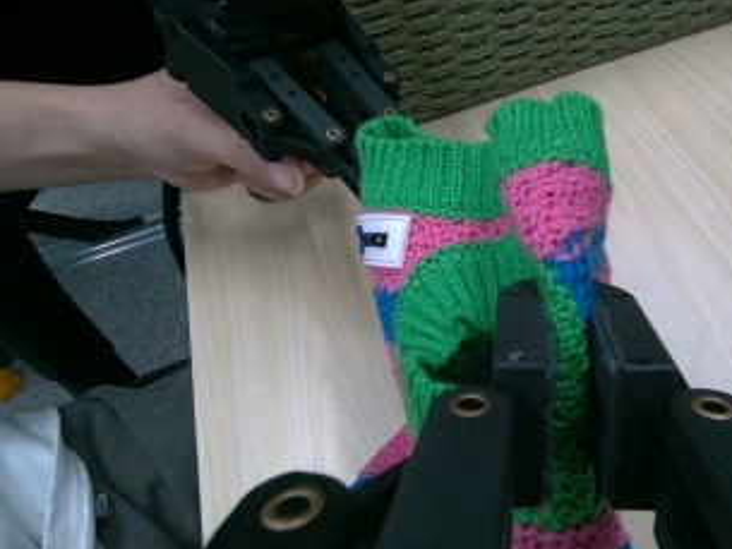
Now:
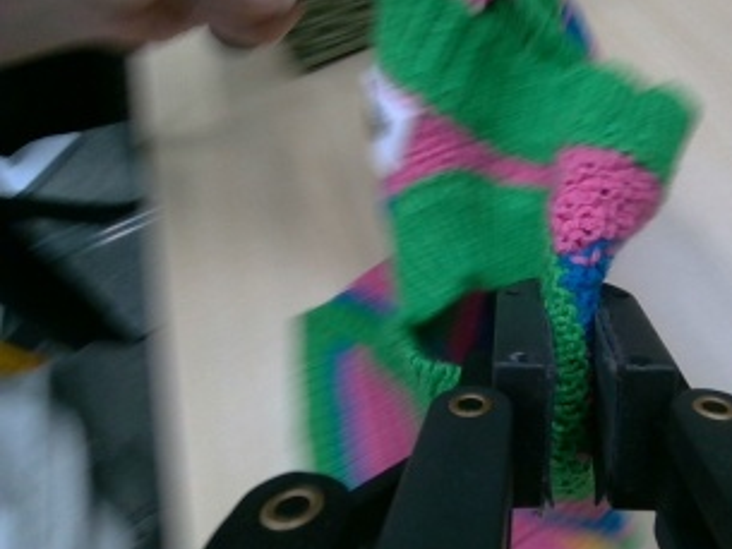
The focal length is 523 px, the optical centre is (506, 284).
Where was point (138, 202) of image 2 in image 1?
[129, 222]
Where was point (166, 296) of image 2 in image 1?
[195, 367]
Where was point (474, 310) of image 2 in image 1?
hidden
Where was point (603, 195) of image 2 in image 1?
moved
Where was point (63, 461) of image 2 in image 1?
[69, 519]
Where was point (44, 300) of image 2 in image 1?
[48, 340]
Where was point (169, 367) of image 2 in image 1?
[196, 441]
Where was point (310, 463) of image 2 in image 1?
out of view
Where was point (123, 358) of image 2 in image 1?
[131, 410]
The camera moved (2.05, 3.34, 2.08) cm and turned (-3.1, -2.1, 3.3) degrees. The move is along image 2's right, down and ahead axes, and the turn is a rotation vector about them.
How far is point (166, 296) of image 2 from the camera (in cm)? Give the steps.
Match in image 1: (195, 367)
Lens distortion: small
Without the rotation = (195, 367) rotated by (3.1, 2.1, -3.3) degrees = (227, 353)
Parallax in x = 227 − 166 = 61 px
Pixels from centre = 227 − 506 = -279 px
Depth = (focal length × move right − pixels from centre × move ahead) ÷ parallax = (523 × 2.05 − (-279) × 2.08) ÷ 61 = (1072.15 − (-580.32)) ÷ 61 = 1652.47 ÷ 61 = 27.1 cm
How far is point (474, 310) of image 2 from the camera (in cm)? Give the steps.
Match in image 1: hidden, so can't triangulate
Depth by eye ≈ 11.9 cm
